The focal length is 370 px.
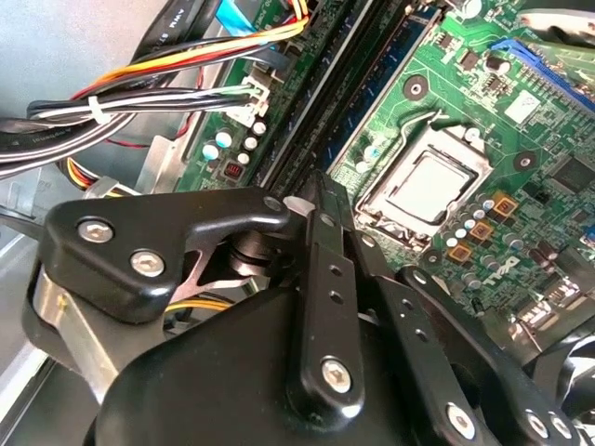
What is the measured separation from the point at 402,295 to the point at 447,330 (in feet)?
0.066

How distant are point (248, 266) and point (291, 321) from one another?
0.119 ft

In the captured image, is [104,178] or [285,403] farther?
[104,178]

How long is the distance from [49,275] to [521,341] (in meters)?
0.274

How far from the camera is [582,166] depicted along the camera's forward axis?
195 millimetres

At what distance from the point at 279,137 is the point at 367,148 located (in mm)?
46

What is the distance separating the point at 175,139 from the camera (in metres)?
0.197

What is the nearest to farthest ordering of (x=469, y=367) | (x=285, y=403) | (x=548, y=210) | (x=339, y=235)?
(x=285, y=403) < (x=469, y=367) < (x=339, y=235) < (x=548, y=210)

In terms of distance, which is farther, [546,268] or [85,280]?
[546,268]

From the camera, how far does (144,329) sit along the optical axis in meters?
0.071

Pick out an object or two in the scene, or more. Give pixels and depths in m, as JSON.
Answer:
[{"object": "blue-green ram stick", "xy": [395, 60], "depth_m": 0.151}, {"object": "CPU socket", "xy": [432, 186], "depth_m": 0.196}]

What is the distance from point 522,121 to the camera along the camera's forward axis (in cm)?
18.3

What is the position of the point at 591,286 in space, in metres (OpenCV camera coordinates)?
(0.177, 0.040, 0.218)

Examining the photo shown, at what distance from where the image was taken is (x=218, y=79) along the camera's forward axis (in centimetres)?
17.3

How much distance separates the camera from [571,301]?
236 mm

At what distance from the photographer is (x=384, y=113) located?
0.593 ft

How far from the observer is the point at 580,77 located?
14.3 cm

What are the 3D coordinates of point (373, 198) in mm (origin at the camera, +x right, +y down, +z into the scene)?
(42, -12, 200)
